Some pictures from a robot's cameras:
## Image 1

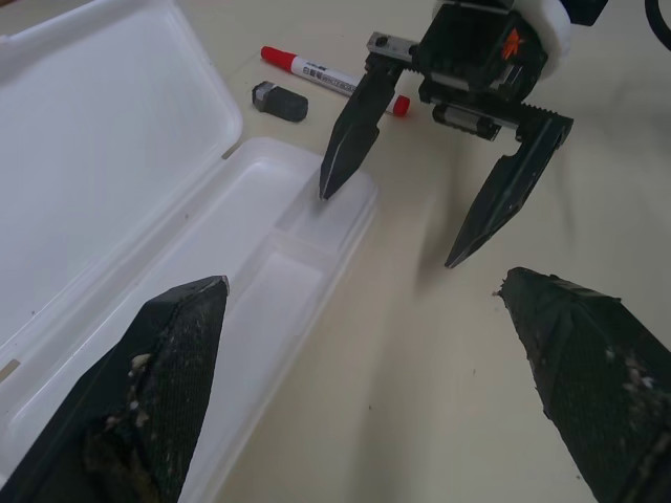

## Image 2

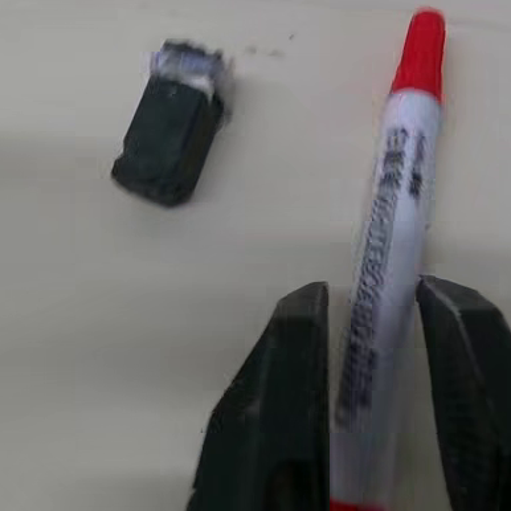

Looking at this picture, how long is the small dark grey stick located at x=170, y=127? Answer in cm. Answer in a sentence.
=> The longest side of the small dark grey stick located at x=170, y=127 is approximately 4.0 cm.
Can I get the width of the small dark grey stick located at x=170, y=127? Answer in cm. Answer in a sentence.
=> The true width of the small dark grey stick located at x=170, y=127 is 1.9 cm.
